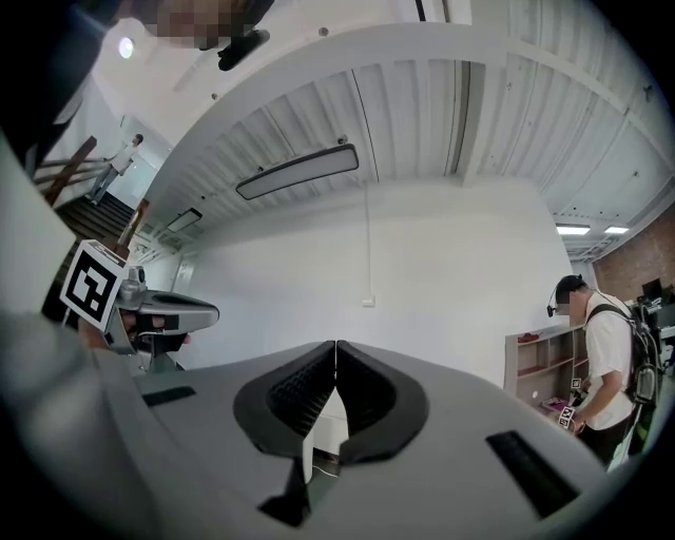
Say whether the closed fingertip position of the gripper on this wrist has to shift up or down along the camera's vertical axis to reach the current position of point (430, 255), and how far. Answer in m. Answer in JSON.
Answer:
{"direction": "up", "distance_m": 0.144}

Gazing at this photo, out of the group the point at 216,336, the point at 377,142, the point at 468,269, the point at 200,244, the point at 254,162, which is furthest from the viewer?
the point at 200,244

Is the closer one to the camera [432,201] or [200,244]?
[432,201]

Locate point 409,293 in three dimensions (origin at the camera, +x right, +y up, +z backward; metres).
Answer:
(0.505, -0.184, -1.071)

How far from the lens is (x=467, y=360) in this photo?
0.782 meters

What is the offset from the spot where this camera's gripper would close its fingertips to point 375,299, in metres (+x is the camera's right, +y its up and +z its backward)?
(0.281, -0.176, -1.034)

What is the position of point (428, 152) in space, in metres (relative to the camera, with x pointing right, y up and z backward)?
(0.808, 1.037, -1.136)

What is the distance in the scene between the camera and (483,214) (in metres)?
1.048

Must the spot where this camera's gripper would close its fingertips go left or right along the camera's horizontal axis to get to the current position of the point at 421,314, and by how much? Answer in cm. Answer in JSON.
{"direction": "right", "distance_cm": 57.0}

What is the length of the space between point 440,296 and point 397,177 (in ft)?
4.034

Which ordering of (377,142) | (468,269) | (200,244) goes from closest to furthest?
1. (468,269)
2. (377,142)
3. (200,244)

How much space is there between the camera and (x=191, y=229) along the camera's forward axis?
8.223 feet

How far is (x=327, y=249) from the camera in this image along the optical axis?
4.727 feet

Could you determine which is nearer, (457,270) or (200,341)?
(457,270)

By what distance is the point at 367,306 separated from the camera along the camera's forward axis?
3.750ft

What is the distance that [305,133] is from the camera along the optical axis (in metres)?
1.105

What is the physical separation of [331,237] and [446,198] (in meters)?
1.122

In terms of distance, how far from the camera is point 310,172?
111.2 cm

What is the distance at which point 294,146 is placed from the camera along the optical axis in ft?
3.990

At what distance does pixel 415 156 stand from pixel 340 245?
1.086 m

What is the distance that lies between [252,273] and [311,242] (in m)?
0.790

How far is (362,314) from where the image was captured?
1135mm

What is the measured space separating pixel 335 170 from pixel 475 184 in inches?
52.97

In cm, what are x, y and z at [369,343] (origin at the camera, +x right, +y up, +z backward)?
(21.7, -52.9, -104.6)

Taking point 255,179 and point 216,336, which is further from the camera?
point 216,336

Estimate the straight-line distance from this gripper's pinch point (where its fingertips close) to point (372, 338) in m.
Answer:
1.071

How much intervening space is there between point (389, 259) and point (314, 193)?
1196mm
